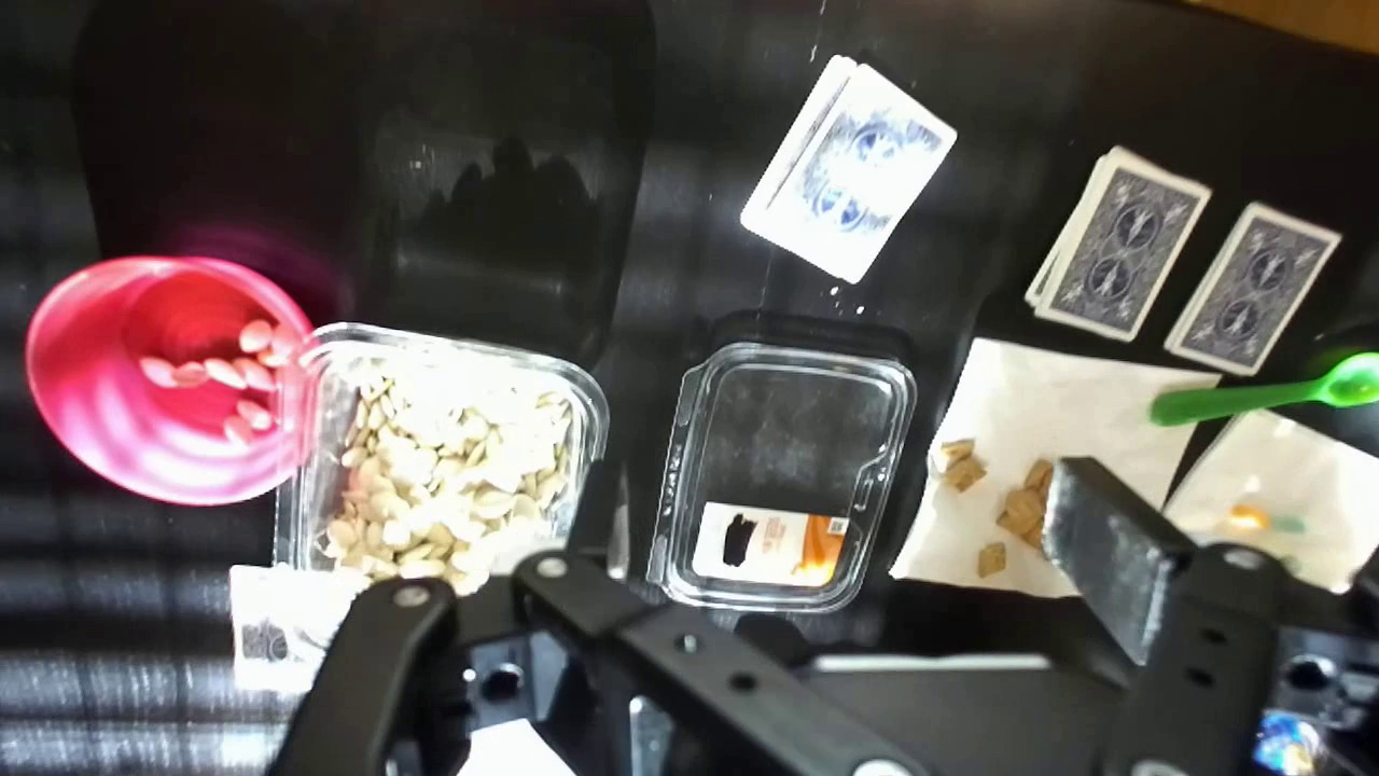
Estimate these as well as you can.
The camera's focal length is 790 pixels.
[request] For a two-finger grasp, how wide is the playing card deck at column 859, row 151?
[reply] 75mm
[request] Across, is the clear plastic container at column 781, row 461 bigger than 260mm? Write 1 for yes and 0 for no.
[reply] 0
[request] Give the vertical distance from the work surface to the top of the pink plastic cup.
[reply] 44mm
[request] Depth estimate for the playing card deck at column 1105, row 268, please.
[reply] 434mm
